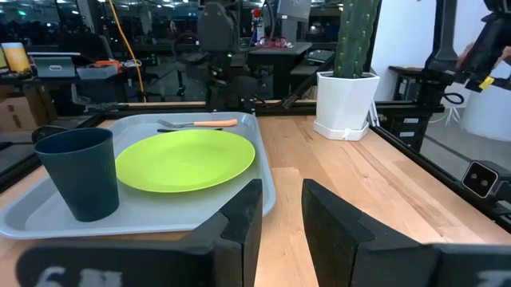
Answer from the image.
how far the tray located at x=36, y=218 from gripper fingers
Use a full sentence.
The separation between the fingertips and the tray located at x=36, y=218 measures 389 mm.
Is the gap between the fingertips and the cup located at x=77, y=174 smaller than 500 mm? Yes or no?
yes
In gripper-forward terms, how far away is the plate located at x=184, y=160 from the tips? Use a full sentence.
Projected onto the approach axis, the distance from the fingertips to the plate located at x=184, y=160 comes to 350 mm.
The plate located at x=184, y=160, left of the hand or right of it? Use a full sentence.
In this image, the plate located at x=184, y=160 sits on the gripper's left.
